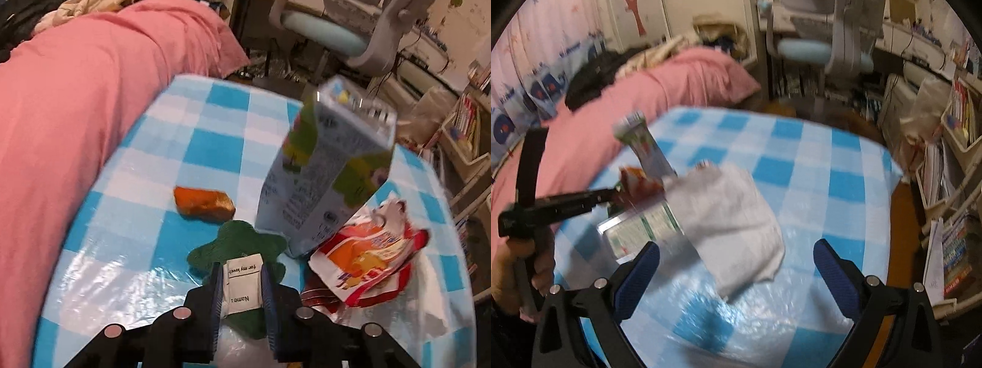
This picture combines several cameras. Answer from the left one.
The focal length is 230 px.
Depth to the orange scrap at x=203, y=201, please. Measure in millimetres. Roughly 163 mm.
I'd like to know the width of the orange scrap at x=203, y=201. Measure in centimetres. Roughly 2.3 cm.
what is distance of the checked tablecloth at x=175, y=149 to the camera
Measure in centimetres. Roughly 20.5 cm.
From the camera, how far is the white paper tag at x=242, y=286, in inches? Roughly 4.7 in.
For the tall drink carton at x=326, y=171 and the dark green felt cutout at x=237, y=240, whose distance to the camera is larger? The dark green felt cutout.
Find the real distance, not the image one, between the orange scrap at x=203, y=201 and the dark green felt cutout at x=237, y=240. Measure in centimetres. Roughly 4.5 cm.
